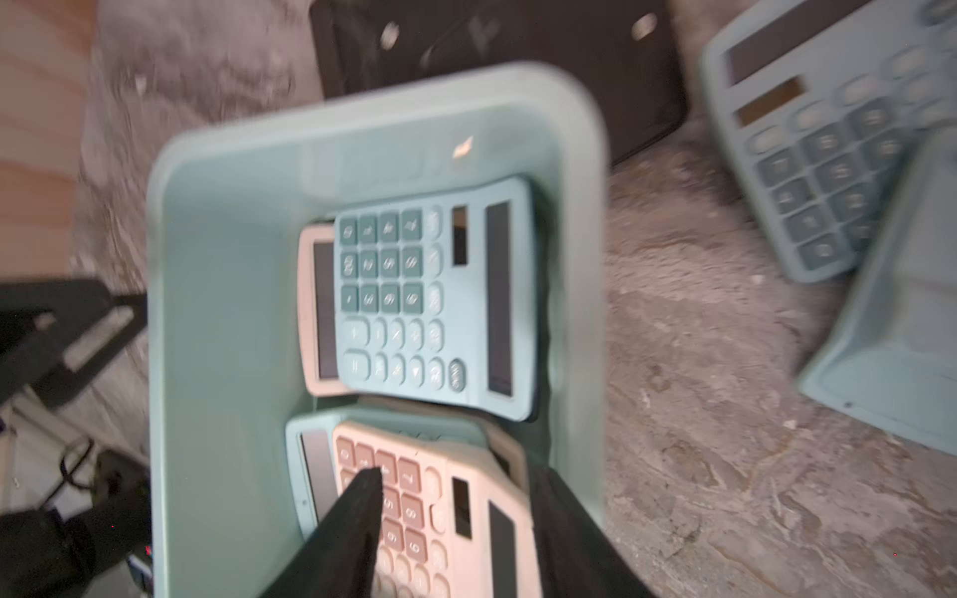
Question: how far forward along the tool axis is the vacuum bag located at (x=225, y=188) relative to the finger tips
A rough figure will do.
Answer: I can't tell, because I don't see any vacuum bag.

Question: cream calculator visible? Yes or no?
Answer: Yes.

